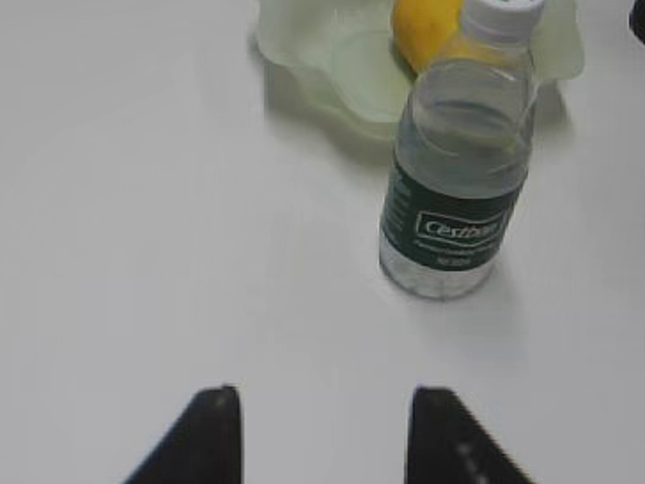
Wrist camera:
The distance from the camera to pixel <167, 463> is 9.5 cm.
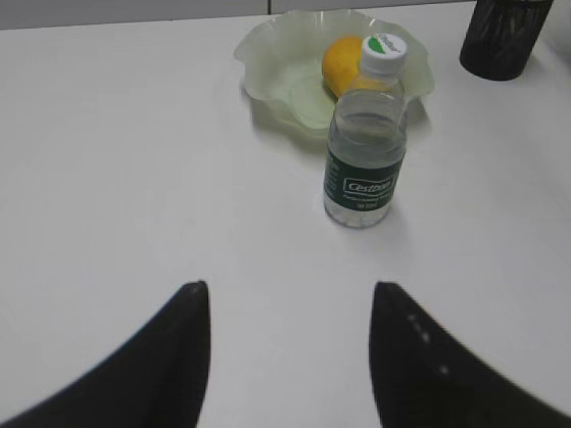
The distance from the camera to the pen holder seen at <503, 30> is 55.9 cm.
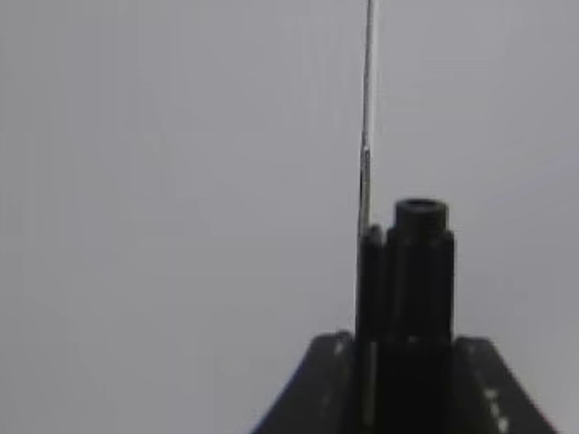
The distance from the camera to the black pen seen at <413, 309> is 10.4 cm.
